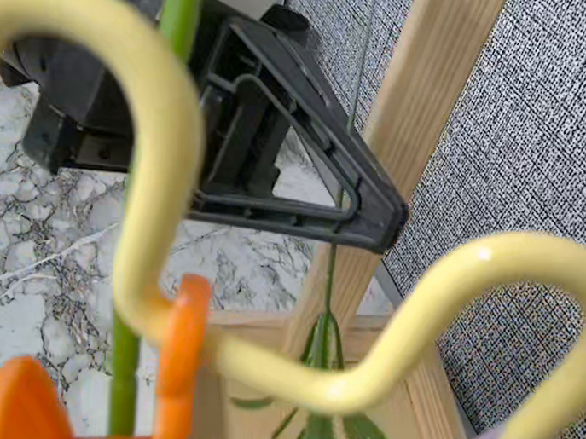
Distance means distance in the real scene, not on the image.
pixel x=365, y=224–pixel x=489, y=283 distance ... 3.3 inches
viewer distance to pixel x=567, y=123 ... 17.3 inches
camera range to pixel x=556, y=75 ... 17.6 inches
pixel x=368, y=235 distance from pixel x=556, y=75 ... 14.6 inches
